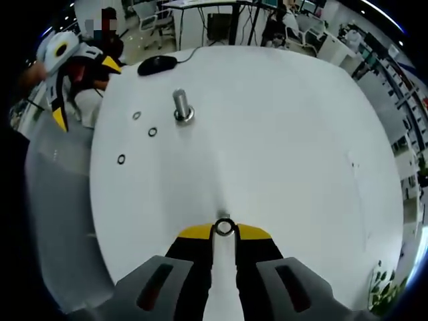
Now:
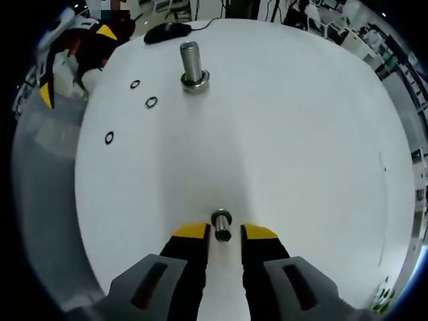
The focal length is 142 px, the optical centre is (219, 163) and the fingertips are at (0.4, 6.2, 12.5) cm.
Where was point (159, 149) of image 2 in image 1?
[162, 168]
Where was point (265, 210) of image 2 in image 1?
[252, 211]
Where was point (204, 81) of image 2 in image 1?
[191, 116]
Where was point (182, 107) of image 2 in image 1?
[177, 136]
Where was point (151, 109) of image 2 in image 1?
[152, 137]
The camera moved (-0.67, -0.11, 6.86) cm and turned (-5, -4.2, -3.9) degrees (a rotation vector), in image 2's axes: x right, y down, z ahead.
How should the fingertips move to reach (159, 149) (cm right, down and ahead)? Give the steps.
Same point in image 1: (162, 168)
Lens distortion: small
With the camera's turn undone = (162, 168) rotated by (5, 4.2, 3.9) degrees = (174, 152)
Parallax in x = 174 - 159 = 15 px
Pixels from centre = 174 - 219 = -45 px
Depth = (focal length * move right - pixels from centre * move ahead) / parallax = (142 * (-0.67) - (-45) * 6.86) / 15 = (-95.14 - (-308.7)) / 15 = 213.56 / 15 = 14.2 cm
Right of the camera ≈ -6.4 cm
Down from the camera ≈ -1.5 cm
From the fingertips = (right, down, depth) - fingertips = (-6.4, -1.5, 14.2) - (0.4, 6.2, 12.5) = (-6.8, -7.7, 1.7) cm
Between the fingers? no
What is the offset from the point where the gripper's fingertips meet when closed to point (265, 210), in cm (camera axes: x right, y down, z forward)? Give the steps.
Same point in image 1: (252, 211)
Lens distortion: too large to triangulate
Estimated depth ≈ 13.4 cm
Right of the camera ≈ 4.7 cm
Down from the camera ≈ 4.8 cm
From the fingertips = (right, down, depth) - fingertips = (4.7, 4.8, 13.4) - (0.4, 6.2, 12.5) = (4.3, -1.4, 0.9) cm
Between the fingers? maybe
